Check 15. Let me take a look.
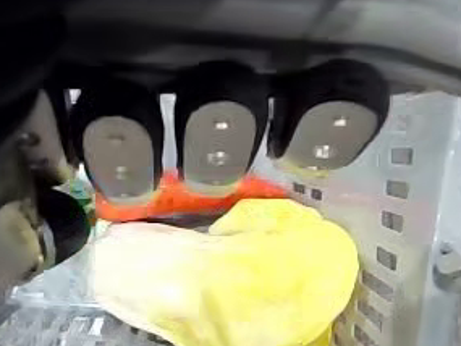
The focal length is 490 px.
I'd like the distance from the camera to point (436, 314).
8.4 in
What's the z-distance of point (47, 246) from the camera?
3.9 in
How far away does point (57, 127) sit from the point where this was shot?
3.4 in
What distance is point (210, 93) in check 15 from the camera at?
3.4 in
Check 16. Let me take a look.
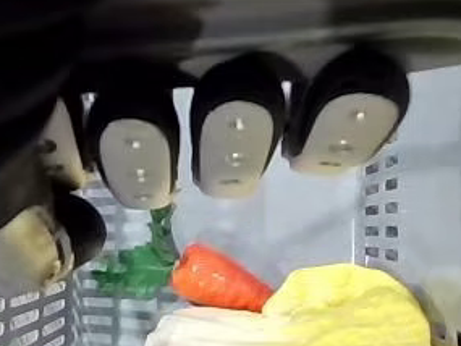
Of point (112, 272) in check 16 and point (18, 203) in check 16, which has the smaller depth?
Point (18, 203) in check 16
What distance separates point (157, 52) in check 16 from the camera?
2.9 in
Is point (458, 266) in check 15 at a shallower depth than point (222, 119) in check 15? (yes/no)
No
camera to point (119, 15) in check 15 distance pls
2.8 in
